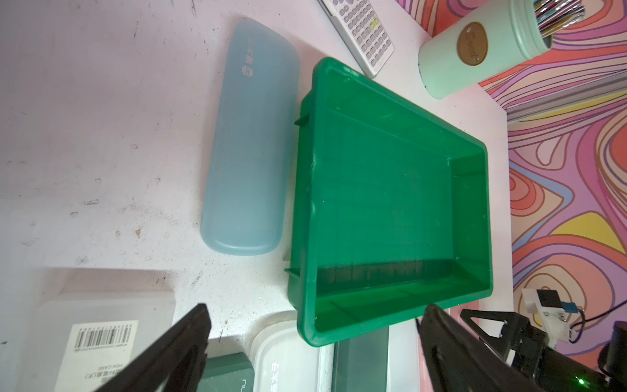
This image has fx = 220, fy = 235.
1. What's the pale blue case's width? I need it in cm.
7.6
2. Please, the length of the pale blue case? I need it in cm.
21.6
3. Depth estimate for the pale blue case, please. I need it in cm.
20.8
